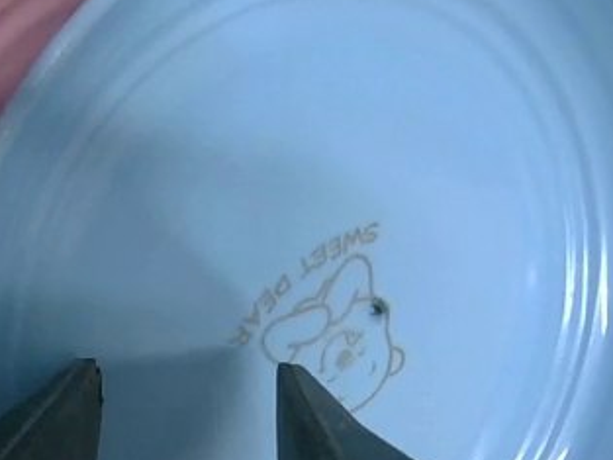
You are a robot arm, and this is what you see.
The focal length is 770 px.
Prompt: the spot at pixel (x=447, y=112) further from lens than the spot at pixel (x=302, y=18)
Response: Yes

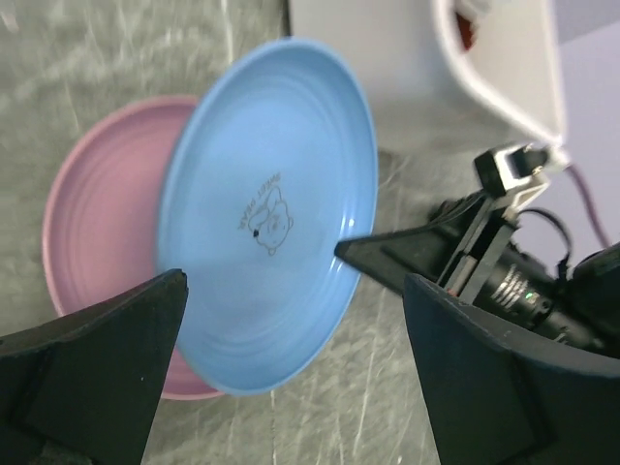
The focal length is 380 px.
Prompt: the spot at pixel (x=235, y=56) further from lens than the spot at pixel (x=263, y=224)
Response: Yes

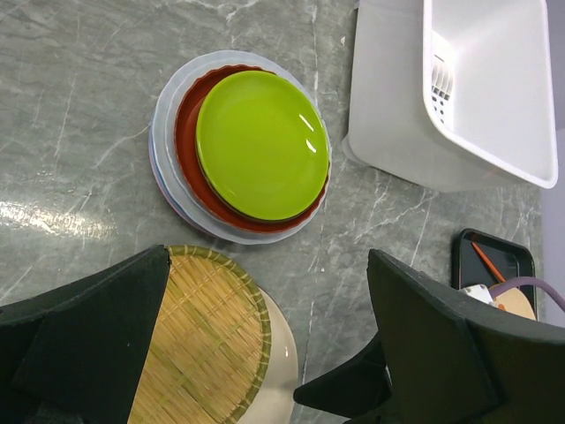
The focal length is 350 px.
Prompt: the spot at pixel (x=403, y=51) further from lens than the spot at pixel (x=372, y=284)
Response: Yes

